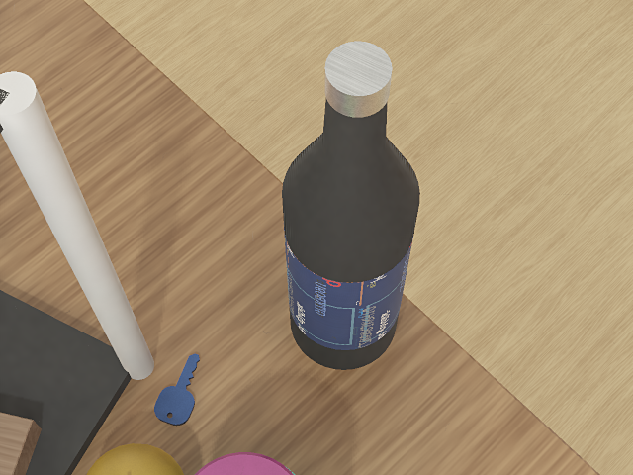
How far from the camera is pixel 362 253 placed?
1.764 feet

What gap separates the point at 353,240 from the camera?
53.1 centimetres

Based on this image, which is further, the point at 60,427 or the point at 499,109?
the point at 499,109

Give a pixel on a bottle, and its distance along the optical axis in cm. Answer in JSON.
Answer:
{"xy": [349, 218], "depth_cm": 52.1}

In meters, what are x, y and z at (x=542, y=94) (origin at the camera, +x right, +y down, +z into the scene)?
(0.389, -0.246, 1.739)

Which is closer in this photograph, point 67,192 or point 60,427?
point 67,192

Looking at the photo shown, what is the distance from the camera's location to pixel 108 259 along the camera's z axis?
0.55 m

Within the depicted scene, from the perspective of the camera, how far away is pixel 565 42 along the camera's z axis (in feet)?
5.87

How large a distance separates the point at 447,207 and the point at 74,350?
3.362 feet

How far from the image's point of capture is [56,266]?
2.428ft

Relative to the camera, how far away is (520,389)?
4.934 ft

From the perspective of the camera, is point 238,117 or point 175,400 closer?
point 175,400

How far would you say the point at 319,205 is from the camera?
1.716 ft

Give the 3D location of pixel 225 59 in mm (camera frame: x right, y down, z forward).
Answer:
(-160, -311, 1772)

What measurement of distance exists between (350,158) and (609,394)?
3.690 ft

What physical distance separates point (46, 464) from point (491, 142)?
1.18 meters

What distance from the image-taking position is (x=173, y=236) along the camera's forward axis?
2.464ft

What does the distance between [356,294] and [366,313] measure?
0.03 metres
